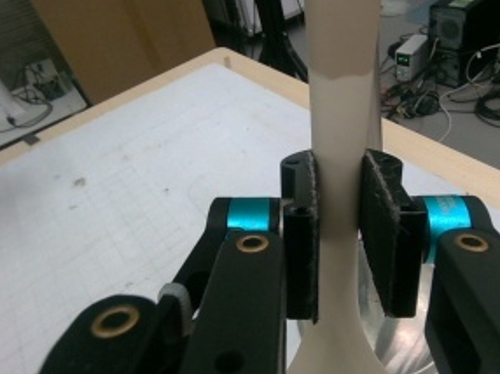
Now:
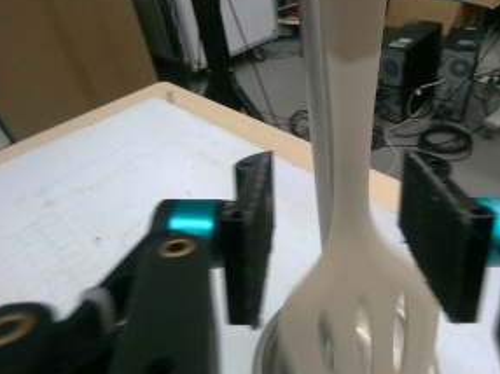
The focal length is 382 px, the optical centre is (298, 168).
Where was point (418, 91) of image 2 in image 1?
[479, 54]
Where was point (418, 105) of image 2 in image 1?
[478, 69]
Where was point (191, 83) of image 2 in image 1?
[246, 47]
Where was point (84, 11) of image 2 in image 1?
out of view
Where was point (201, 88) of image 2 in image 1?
[256, 52]
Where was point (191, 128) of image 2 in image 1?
[246, 92]
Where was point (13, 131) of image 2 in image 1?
[88, 95]
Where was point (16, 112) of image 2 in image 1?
[90, 77]
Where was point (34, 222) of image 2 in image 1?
[114, 174]
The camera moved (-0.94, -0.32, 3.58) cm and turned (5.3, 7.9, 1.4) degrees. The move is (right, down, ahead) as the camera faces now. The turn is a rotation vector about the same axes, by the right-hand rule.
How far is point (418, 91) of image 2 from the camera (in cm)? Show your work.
In image 1: (479, 54)
Lens distortion: small
Corrected for the turn = (479, 54) rotated by (-5.3, -7.9, -1.4) degrees = (413, 93)
Disparity in x = 413 - 418 = -5 px, too small to triangulate
Depth ≈ 171.2 cm
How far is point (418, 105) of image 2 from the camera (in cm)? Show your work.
In image 1: (478, 69)
Lens distortion: small
Corrected for the turn = (478, 69) rotated by (-5.3, -7.9, -1.4) degrees = (413, 107)
Disparity in x = 413 - 418 = -5 px, too small to triangulate
Depth ≈ 177.1 cm
